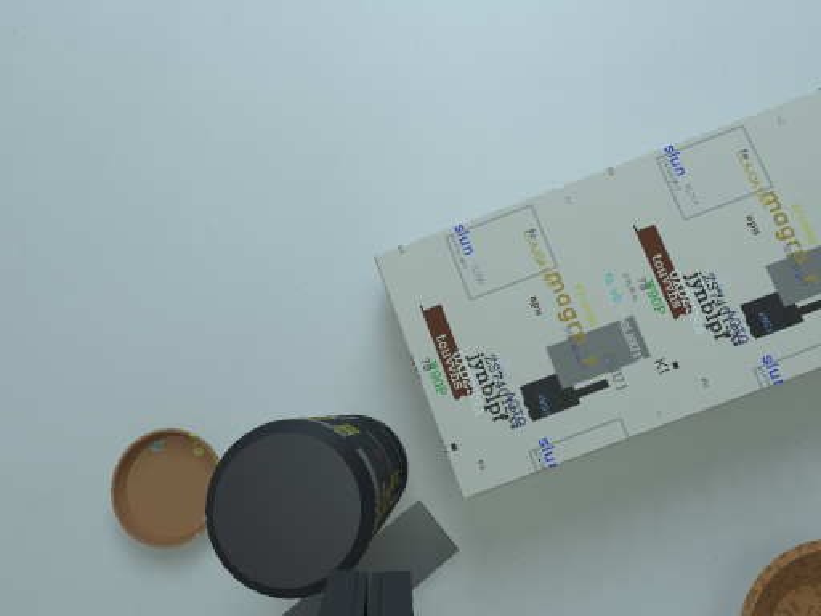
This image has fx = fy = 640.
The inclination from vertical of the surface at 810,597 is 90 degrees.
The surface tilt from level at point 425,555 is 0 degrees.
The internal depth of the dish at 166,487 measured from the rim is 8 millimetres.
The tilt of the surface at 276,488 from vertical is 90 degrees.
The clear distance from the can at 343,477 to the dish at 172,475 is 39 millimetres.
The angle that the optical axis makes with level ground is 80 degrees.
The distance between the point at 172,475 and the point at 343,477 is 173 millimetres.
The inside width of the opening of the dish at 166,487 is 54 millimetres.
